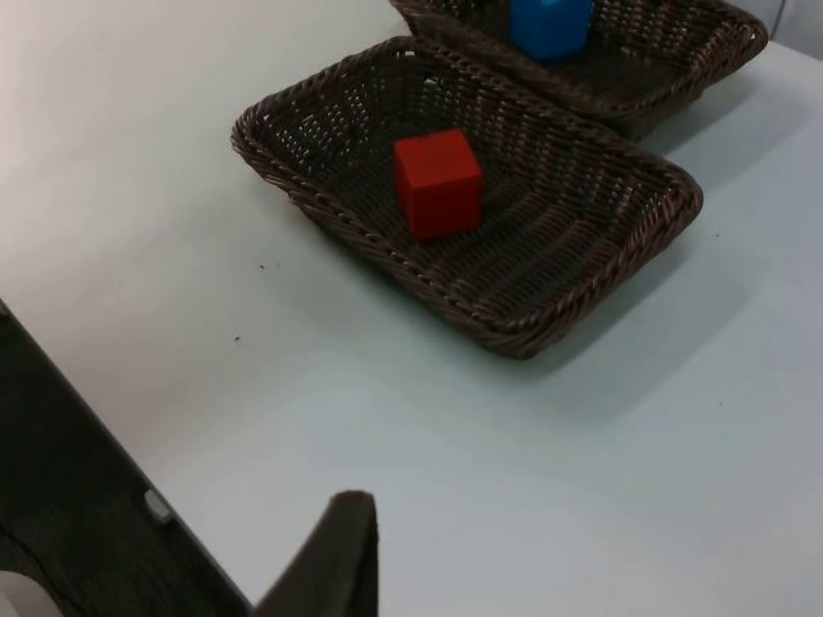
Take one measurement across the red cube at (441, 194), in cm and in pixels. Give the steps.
Real size ≈ 7.0 cm
Opposite edges: (429, 133), (450, 234)
Size in the image = sqrt((450 - 429)^2 + (234 - 133)^2) = 103 px
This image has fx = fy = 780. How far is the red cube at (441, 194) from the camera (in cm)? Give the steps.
Depth = focal length * real size / size in the image = 780 * 7.0 / 103 = 53.0 cm
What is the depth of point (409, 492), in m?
0.43
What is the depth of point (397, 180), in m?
0.55
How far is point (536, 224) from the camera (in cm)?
55.5
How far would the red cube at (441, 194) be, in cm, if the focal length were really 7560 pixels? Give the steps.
Depth = focal length * real size / size in the image = 7560 * 7.0 / 103 = 513.8 cm
